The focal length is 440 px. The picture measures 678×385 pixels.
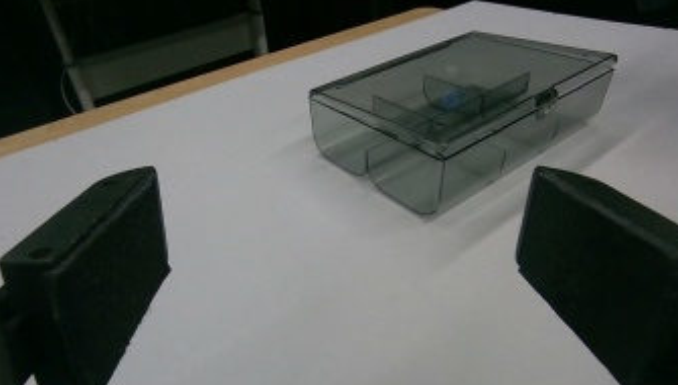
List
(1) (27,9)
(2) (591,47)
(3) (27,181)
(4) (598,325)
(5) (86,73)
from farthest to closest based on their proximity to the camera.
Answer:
(5) (86,73) → (1) (27,9) → (2) (591,47) → (3) (27,181) → (4) (598,325)

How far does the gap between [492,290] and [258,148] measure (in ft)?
0.697

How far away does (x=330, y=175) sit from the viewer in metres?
0.315

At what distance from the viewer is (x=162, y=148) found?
0.365 m

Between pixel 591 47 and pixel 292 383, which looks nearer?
pixel 292 383

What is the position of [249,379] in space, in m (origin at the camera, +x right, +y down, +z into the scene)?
(-0.039, 0.081, 0.185)

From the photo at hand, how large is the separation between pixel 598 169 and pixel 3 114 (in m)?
1.820

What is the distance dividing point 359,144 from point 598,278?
0.725 ft

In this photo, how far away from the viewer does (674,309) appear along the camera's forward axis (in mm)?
70

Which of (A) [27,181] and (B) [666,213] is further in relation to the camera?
(A) [27,181]

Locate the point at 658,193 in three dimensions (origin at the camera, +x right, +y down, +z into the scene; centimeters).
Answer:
(19.4, 0.1, 27.9)

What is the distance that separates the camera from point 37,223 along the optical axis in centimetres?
28.6

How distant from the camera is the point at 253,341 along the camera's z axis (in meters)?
0.202

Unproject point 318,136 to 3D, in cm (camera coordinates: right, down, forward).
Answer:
(-1.6, -4.1, 32.7)

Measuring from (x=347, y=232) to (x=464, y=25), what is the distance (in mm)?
453

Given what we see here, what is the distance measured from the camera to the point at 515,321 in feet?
0.674

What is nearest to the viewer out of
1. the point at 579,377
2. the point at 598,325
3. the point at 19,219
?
the point at 598,325

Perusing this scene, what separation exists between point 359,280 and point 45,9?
162.2 centimetres

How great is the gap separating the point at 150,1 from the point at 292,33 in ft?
1.950

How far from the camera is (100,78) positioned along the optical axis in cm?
159.1

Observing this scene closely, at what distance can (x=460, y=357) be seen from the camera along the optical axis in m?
0.190

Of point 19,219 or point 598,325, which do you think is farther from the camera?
point 19,219

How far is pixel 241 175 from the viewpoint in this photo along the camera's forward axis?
1.063 feet
